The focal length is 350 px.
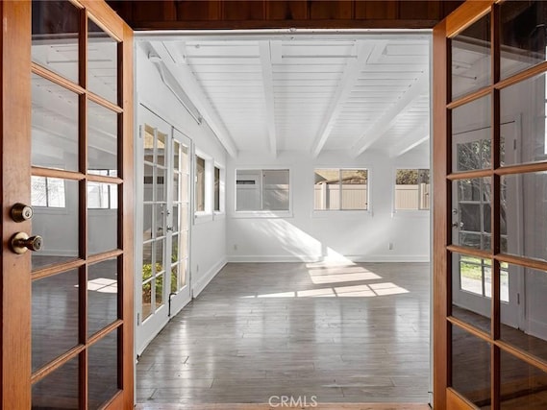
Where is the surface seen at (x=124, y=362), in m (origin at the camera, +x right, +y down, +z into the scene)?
(-0.69, 0.73, 1.66)

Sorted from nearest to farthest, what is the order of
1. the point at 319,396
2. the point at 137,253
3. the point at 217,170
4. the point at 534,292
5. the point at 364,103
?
the point at 534,292 → the point at 319,396 → the point at 137,253 → the point at 364,103 → the point at 217,170

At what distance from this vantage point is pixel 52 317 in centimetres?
128

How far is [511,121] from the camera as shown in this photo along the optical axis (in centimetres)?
133

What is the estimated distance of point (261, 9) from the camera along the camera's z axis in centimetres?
174

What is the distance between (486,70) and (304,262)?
20.0ft

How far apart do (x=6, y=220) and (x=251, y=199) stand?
6.60m

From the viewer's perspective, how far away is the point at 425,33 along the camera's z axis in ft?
5.93

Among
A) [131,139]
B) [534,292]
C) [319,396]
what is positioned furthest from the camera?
[319,396]

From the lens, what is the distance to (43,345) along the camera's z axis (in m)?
1.22

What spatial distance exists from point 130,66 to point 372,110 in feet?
10.7

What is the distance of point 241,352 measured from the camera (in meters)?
2.74

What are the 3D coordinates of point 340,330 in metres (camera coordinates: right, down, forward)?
(0.61, 1.14, 3.20)

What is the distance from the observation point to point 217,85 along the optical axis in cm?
349

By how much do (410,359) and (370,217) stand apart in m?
5.01

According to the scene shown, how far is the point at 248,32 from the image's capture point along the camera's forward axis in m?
1.84

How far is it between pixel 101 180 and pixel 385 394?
1941 mm

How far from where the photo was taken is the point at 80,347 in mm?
1364

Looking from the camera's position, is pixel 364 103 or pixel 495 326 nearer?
pixel 495 326

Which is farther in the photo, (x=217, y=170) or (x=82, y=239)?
(x=217, y=170)

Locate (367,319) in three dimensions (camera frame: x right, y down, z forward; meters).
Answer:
(0.94, 1.15, 3.52)

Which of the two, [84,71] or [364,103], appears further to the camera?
[364,103]

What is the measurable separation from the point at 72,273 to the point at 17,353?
0.36m
